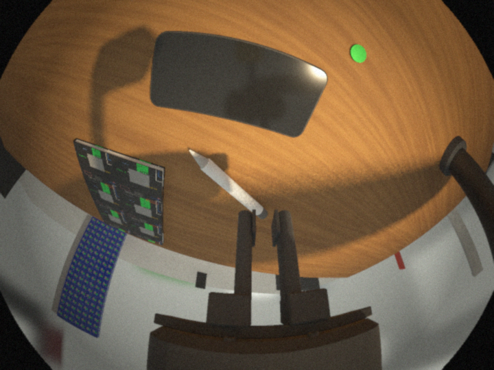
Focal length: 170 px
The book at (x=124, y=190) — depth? It's 213 millimeters away.
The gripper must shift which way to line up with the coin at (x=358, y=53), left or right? I'd say right.
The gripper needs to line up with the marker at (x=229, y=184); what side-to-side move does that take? Probably 34 millimeters left.
